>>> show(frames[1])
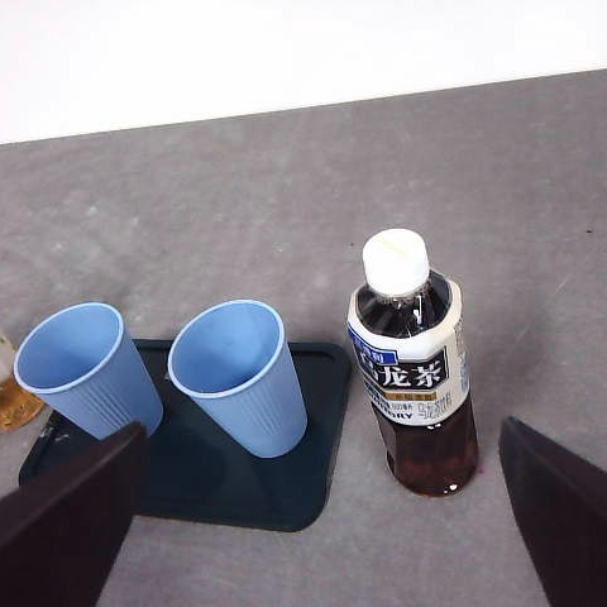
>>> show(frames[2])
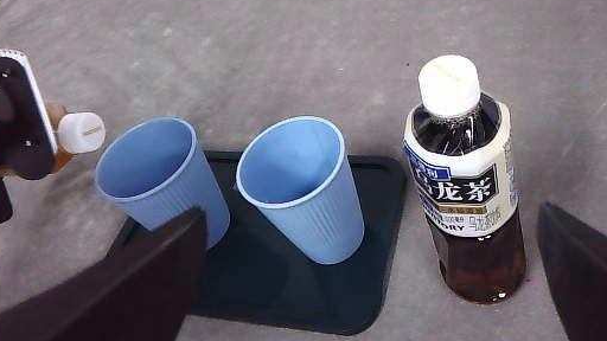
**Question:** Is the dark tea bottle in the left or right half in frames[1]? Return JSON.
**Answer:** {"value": "right"}

